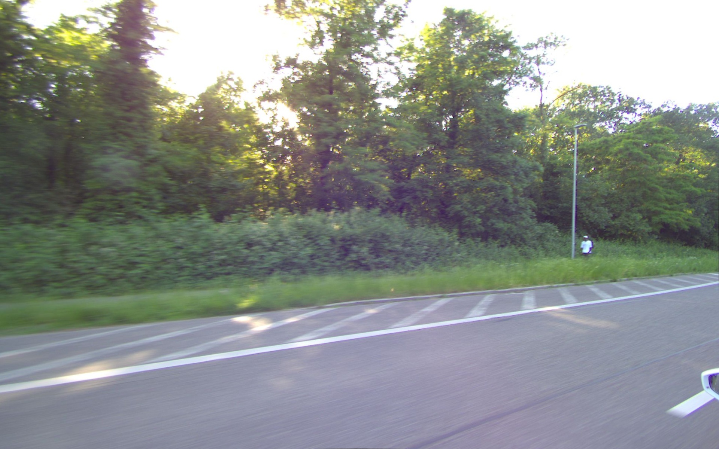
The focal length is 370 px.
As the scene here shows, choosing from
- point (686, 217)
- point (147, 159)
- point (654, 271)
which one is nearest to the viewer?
point (147, 159)

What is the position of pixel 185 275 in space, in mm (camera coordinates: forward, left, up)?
(11083, 5297, -1413)

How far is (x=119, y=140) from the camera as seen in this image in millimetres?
13980

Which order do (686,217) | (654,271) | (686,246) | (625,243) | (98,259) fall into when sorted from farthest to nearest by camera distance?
1. (686,246)
2. (686,217)
3. (625,243)
4. (654,271)
5. (98,259)

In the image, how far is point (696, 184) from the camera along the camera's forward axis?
118 feet

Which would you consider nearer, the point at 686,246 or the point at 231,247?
the point at 231,247

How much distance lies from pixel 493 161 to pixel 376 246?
387 inches

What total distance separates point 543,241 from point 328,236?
16.8 metres

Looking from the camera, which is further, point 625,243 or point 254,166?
point 625,243

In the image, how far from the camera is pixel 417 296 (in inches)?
394

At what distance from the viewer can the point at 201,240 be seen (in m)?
12.3

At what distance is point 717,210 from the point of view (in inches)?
1488

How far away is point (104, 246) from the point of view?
422 inches

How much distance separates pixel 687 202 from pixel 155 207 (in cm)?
4452

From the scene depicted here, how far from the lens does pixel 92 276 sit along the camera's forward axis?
9853mm

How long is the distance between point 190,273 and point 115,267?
1.93 metres

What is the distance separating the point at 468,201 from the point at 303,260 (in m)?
12.7

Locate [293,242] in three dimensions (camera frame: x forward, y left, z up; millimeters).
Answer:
(13983, 2603, -563)

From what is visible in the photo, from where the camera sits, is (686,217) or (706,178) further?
(706,178)

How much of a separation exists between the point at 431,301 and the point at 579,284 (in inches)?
291

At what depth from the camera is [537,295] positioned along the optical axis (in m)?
10.4

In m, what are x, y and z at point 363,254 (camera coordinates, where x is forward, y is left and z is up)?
(14.29, -0.03, -1.03)

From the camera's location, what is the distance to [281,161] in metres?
23.5
